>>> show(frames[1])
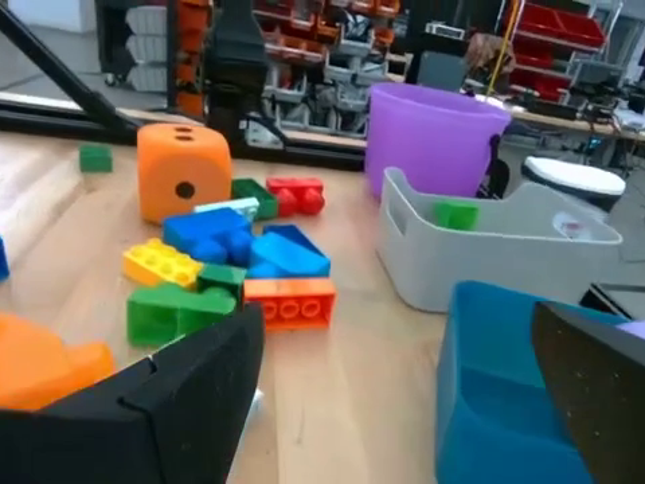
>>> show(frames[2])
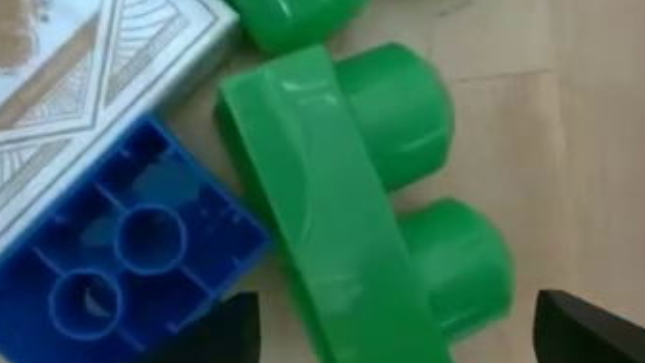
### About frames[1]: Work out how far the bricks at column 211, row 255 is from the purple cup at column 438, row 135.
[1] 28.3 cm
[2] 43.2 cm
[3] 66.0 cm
1

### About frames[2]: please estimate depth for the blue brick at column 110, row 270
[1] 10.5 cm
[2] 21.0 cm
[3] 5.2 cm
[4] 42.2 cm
1

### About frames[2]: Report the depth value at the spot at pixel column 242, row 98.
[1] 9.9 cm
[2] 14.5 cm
1

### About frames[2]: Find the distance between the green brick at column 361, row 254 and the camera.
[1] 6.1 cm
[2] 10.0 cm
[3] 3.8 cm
2

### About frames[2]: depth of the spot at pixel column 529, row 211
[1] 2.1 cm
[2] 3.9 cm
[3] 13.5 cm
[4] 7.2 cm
3

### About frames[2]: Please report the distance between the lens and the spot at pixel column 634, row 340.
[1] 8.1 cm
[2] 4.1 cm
1

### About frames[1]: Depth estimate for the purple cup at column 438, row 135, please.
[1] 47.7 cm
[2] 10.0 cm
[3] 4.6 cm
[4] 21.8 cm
1

